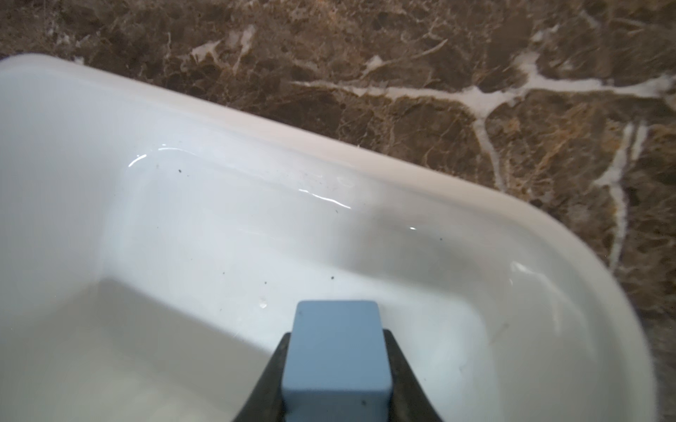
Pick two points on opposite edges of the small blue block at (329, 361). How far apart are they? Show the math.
True size: about 3.0 cm
Opposite edges: (286, 361), (388, 361)
Size in the image = 388 - 286 = 102 px
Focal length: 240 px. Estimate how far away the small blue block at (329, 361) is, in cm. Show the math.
Depth = focal length * true size / size in the image = 240 * 3.0 / 102 = 7.1 cm
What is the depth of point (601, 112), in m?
0.11
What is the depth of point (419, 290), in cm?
12.2
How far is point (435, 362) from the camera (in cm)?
12.1
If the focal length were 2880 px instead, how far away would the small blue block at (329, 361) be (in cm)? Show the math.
Depth = focal length * true size / size in the image = 2880 * 3.0 / 102 = 84.7 cm
